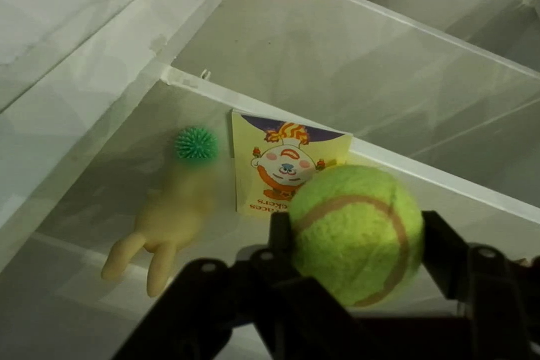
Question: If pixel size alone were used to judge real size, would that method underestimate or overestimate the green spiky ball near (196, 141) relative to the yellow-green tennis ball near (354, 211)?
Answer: Underestimate

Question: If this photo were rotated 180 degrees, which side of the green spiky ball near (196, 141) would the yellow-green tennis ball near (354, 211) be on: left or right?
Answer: Left

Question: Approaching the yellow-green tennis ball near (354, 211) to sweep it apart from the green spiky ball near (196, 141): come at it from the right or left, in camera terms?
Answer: Left

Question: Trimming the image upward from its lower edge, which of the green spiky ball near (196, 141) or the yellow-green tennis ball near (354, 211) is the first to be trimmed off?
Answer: The yellow-green tennis ball

